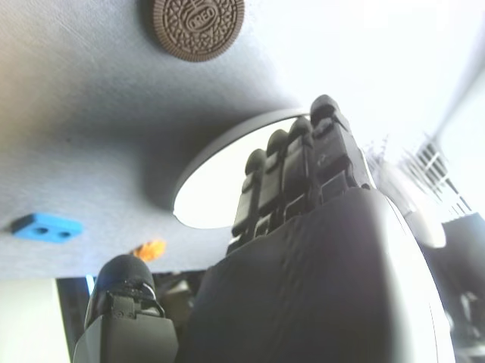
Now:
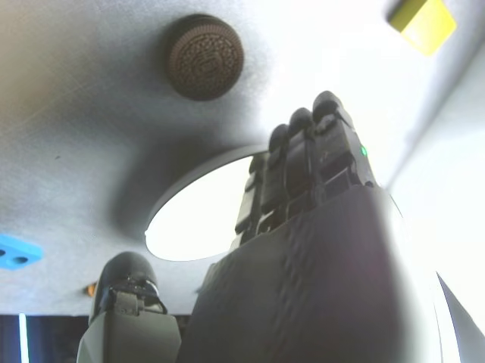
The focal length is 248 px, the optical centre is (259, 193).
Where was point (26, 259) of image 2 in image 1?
[69, 234]
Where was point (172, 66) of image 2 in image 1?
[159, 25]
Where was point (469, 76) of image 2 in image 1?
out of view
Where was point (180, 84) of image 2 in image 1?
[173, 44]
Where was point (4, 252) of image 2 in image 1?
[47, 230]
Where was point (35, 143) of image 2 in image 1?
[43, 128]
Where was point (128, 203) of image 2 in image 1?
[151, 177]
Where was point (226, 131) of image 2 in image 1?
[239, 93]
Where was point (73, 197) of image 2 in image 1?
[95, 176]
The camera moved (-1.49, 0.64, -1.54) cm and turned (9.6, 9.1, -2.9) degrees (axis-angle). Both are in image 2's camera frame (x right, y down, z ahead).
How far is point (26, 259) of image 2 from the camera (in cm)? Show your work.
Same point in image 1: (69, 234)
Lens distortion: small
Without the rotation = (69, 234) rotated by (-9.6, -9.1, 2.9) degrees = (-17, 276)
Parallax in x = -17 − 26 = -43 px
Pixels from centre = -17 − 259 = -276 px
Depth = (focal length × move right − pixels from centre × move ahead) ÷ parallax = (248 × (-1.49) − (-276) × (-1.54)) ÷ (-43) = (-369.52 − 425.04) ÷ (-43) = -794.56 ÷ (-43) = 18.5 cm
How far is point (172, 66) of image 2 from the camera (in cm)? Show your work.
Same point in image 1: (159, 25)
Lens distortion: small
Without the rotation = (159, 25) rotated by (-9.6, -9.1, 2.9) degrees = (130, 65)
Parallax in x = 130 − 172 = -42 px
Pixels from centre = 130 − 259 = -129 px
Depth = (focal length × move right − pixels from centre × move ahead) ÷ parallax = (248 × (-1.49) − (-129) × (-1.54)) ÷ (-42) = (-369.52 − 198.66) ÷ (-42) = -568.18 ÷ (-42) = 13.5 cm
